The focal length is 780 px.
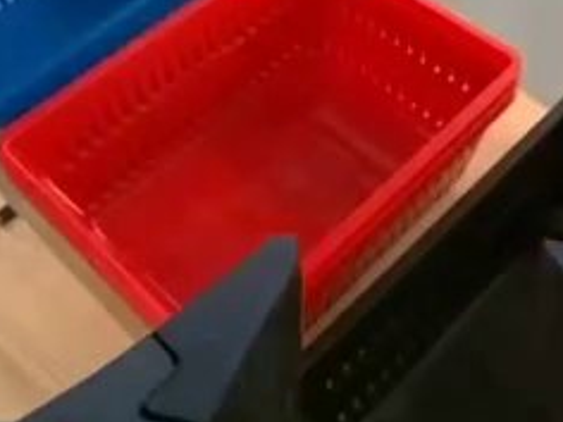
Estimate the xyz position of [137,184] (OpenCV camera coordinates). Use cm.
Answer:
(-5.7, -1.1, 31.8)

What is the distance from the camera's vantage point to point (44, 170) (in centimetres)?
28.4

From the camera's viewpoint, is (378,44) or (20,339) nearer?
(378,44)

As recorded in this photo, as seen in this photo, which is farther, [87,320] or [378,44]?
[87,320]

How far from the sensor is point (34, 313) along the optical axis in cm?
47.7

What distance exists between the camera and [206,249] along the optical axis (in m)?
0.31

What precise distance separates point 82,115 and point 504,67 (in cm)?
15.3

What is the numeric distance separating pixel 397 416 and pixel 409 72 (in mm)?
133

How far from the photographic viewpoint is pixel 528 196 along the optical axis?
0.878 feet

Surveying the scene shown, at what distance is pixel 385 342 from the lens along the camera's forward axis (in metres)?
0.24

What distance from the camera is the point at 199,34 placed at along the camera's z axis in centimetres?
30.0

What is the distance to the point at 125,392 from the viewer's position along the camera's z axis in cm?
6.5

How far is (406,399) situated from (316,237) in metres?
0.07

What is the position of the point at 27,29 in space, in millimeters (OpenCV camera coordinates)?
(-127, -92, 392)

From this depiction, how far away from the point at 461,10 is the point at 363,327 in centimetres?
165.6

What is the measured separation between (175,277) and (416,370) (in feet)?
0.32

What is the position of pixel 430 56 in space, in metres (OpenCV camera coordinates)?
(0.059, -0.061, 0.293)

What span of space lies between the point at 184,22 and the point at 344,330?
5.43 inches

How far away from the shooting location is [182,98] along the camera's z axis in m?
0.31

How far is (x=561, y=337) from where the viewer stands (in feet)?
0.30
